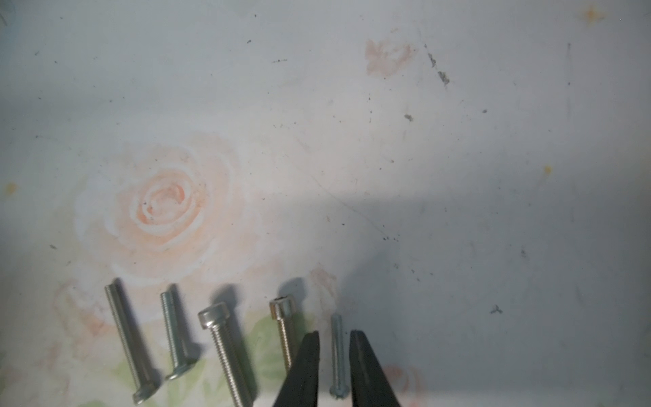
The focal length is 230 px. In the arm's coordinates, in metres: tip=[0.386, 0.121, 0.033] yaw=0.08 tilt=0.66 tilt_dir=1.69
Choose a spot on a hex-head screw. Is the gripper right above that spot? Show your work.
Hex-head screw: at (281, 306)
Going straight down, the gripper lands at: (331, 327)
Offset right in the image ≈ -0.023 m
Offset up in the image ≈ 0.011 m
Image right, in the arm's axes = (cos(yaw), sin(yaw)) = (cos(0.08), sin(0.08)) = (0.997, 0.080)
Image up, in the arm's axes = (-sin(yaw), cos(yaw)) = (-0.080, 0.997)
Move = offset right * image right + offset up * image up = -0.023 * (0.997, 0.080) + 0.011 * (-0.080, 0.997) = (-0.024, 0.009) m
New position = tip + move = (0.386, 0.121) + (-0.024, 0.009) = (0.362, 0.130) m
Length of the move = sqrt((-0.024)^2 + 0.009^2) = 0.026 m
Lined up (within 0.02 m)? 0.026 >= 0.02, so no
